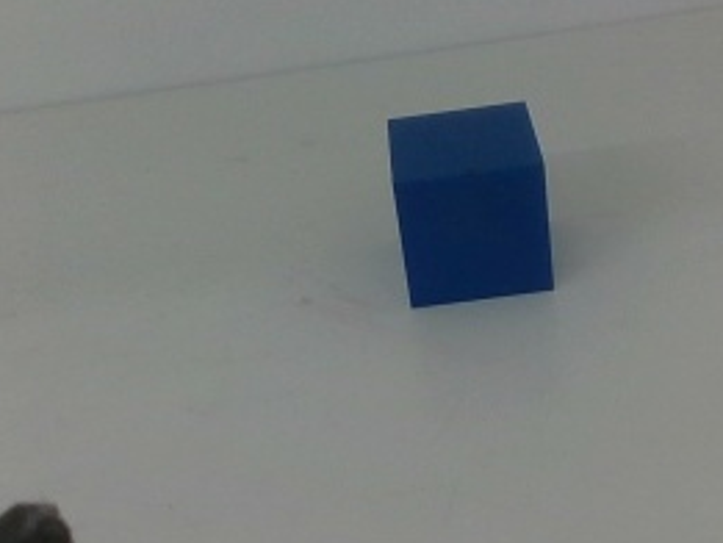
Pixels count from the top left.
pixel (353,325) → pixel (488,170) length (inches)	2.9
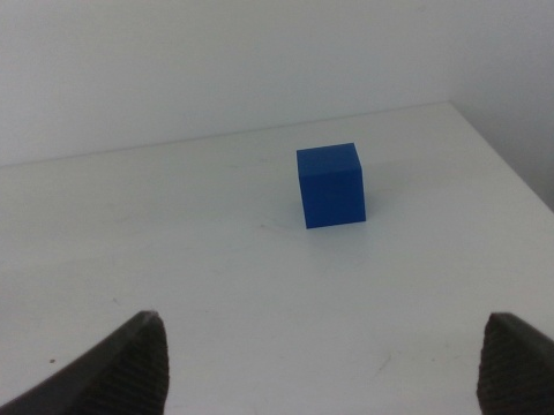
pixel (206,374) → pixel (536,23) length (inches)	20.7
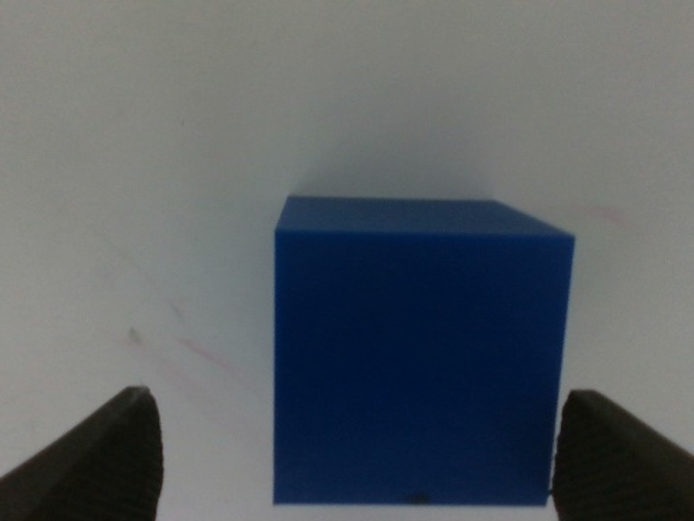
pixel (324,146) → pixel (515,106) length (inches)	1.9
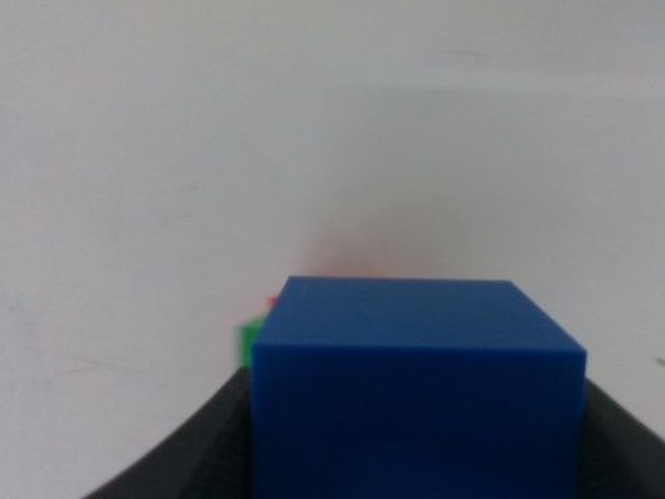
pixel (603,96) → pixel (601,344) length (inches)	4.4
